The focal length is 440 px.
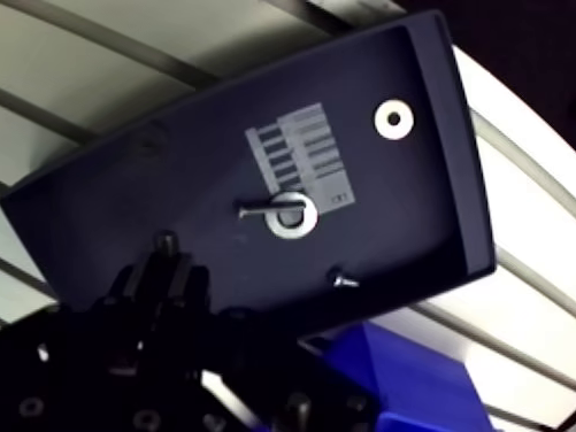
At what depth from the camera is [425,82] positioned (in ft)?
0.54

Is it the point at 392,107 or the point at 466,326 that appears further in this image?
the point at 466,326

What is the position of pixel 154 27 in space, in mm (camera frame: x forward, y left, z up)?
(176, 57, 84)

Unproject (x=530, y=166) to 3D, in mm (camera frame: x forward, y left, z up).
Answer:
(214, -133, 28)

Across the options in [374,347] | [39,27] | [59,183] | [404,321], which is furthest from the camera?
[404,321]

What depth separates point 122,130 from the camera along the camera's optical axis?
164 mm

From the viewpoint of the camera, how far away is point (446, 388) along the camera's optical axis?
222 millimetres

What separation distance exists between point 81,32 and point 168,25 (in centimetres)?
4.5

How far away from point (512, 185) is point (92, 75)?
21.7cm

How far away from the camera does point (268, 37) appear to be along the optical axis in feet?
0.59

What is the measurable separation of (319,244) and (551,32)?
1172mm

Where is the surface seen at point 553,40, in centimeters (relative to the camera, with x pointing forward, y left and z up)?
(99.0, -74.6, 48.4)

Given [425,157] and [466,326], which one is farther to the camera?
[466,326]

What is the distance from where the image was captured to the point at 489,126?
0.670 ft

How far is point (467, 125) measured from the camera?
0.17 meters

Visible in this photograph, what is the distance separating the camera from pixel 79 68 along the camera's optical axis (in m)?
0.18

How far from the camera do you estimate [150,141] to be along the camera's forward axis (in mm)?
190

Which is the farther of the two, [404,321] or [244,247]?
[404,321]

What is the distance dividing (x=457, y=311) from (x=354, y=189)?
106 millimetres

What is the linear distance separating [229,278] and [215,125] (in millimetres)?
79

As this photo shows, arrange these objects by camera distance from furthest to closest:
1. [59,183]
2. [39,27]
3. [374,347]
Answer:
[374,347] > [59,183] > [39,27]

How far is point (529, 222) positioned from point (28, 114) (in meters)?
0.28

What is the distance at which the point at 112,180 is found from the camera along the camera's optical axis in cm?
19.9
